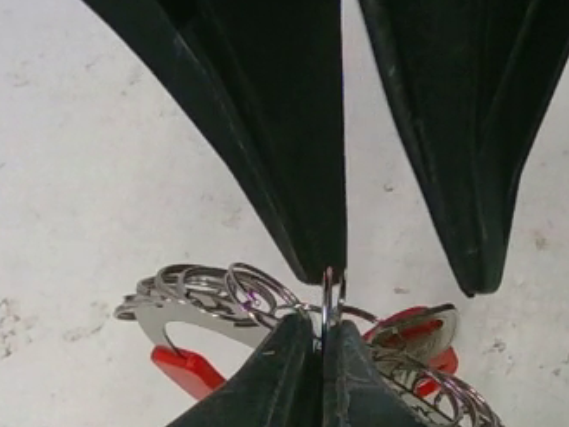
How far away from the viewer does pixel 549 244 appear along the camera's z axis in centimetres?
32.6

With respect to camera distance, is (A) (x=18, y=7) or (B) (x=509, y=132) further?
(A) (x=18, y=7)

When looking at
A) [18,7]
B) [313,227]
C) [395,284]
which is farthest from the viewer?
[18,7]

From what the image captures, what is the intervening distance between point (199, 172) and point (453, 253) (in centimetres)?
28.0

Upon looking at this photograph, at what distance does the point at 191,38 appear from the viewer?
0.152 meters

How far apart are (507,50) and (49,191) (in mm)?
349

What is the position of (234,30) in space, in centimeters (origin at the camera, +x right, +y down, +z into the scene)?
(-1.0, -3.7, 15.5)

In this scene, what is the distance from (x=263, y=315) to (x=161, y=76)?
56mm

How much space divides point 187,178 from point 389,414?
33.8 cm

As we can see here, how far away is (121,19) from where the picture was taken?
0.153 meters

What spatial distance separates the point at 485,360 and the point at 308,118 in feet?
0.540

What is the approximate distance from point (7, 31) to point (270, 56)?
18.54 inches

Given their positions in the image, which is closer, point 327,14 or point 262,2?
point 262,2

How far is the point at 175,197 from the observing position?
41.3cm

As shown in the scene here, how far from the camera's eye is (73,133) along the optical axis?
47.5cm

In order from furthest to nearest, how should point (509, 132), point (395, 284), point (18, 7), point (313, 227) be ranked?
point (18, 7) > point (395, 284) > point (313, 227) > point (509, 132)

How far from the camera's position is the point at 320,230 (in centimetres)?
18.2

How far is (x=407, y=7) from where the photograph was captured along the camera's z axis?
0.125 m

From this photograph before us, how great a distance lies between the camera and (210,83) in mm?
157

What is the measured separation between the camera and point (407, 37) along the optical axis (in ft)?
0.421

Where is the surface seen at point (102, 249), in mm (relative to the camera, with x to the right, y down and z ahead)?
(-95, 20, 404)

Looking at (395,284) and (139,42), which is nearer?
(139,42)

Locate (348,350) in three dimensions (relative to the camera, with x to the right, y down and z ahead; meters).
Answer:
(0.011, 0.022, 0.119)
